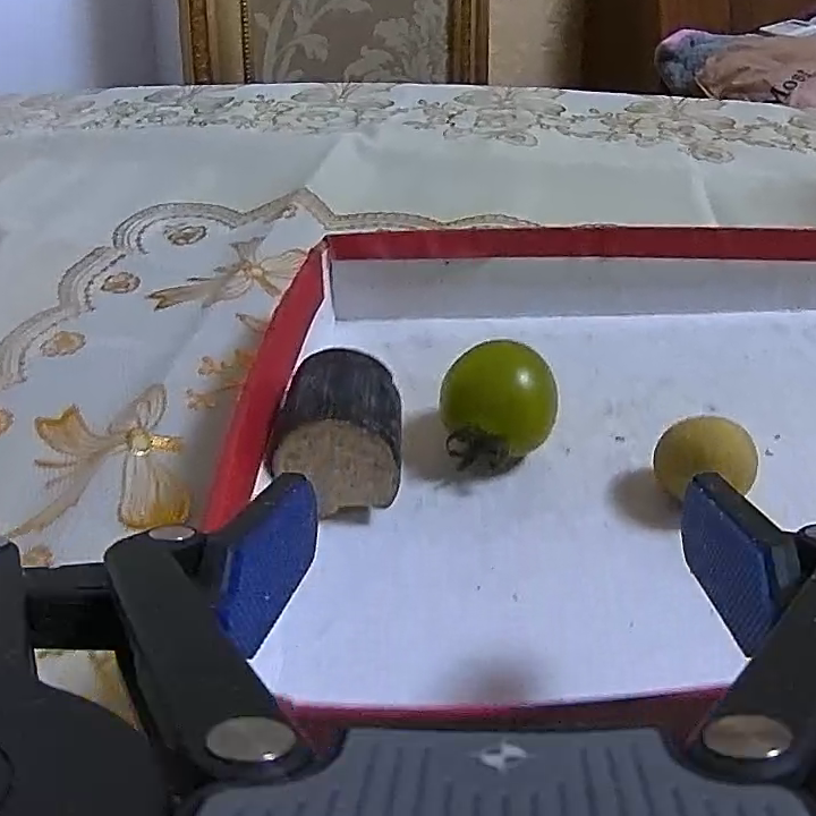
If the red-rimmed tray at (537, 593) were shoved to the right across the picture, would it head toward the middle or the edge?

the edge

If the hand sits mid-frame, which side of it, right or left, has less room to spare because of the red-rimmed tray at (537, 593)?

right

